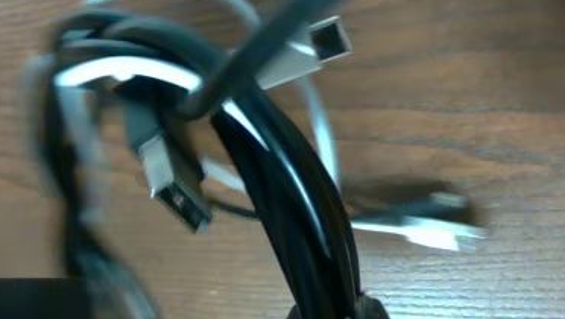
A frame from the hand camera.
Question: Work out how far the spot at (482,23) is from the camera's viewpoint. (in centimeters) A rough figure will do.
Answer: 20 centimeters

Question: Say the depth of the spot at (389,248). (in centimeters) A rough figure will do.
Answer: 21 centimeters

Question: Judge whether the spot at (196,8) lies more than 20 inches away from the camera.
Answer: no

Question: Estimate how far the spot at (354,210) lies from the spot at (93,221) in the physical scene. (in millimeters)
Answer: 162 millimeters

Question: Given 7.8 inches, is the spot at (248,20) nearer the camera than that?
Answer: no

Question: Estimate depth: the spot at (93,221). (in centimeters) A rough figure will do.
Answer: 30 centimeters

